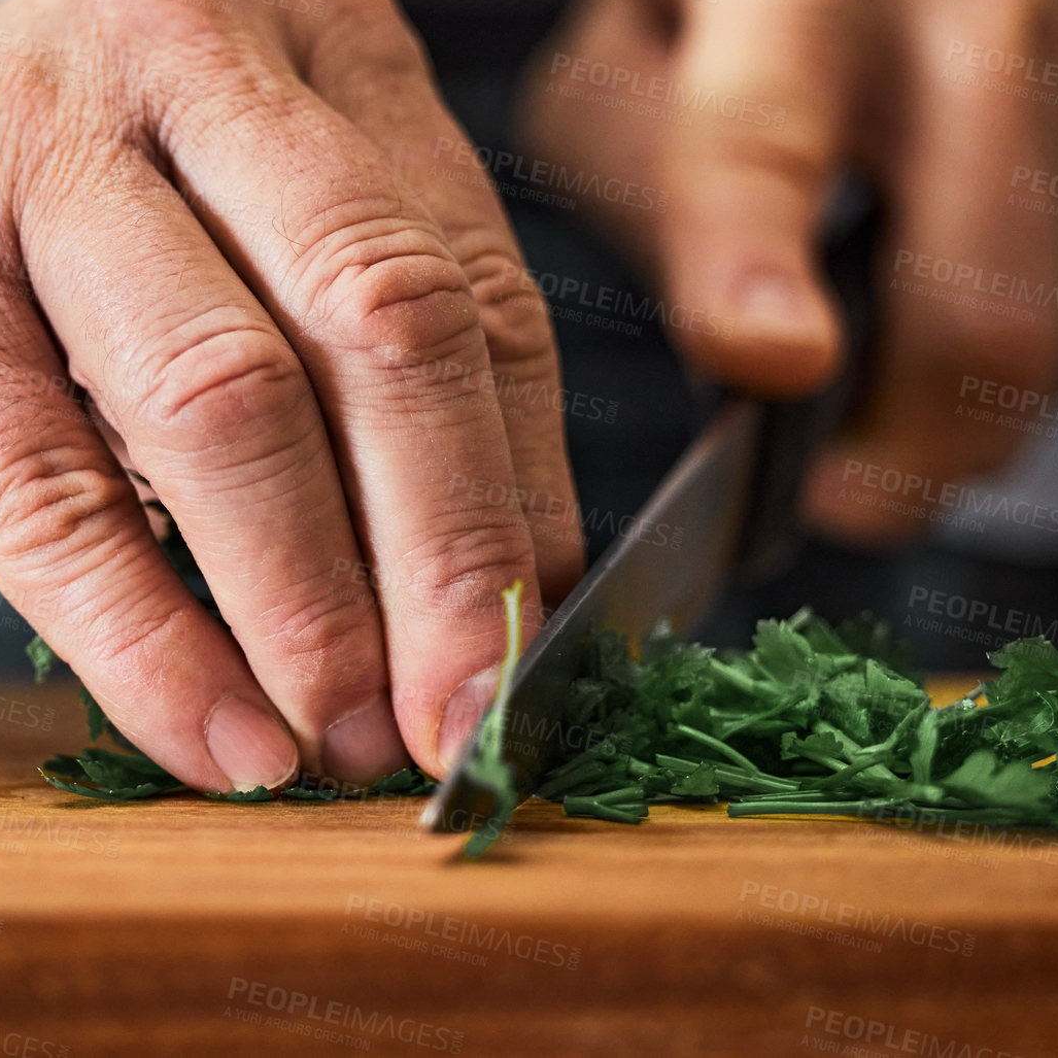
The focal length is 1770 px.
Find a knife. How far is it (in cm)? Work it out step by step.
Position in the image: (683, 536)
Endpoints: (454, 830), (877, 204)
Apparent size = √((877 − 454)² + (830 − 204)²) = 756 px
True size ≈ 11.3 cm
Depth = focal length × true size ÷ apparent size = 1770 × 11.3 ÷ 756 = 26.5 cm
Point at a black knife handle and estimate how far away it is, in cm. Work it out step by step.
Position in the image: (824, 406)
Endpoints: (756, 576), (875, 193)
Apparent size = √((875 − 756)² + (576 − 193)²) = 401 px
True size ≈ 7.4 cm
Depth = focal length × true size ÷ apparent size = 1770 × 7.4 ÷ 401 = 32.7 cm
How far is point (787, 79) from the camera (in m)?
0.32
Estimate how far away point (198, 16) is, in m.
0.22
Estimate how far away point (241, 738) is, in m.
0.20
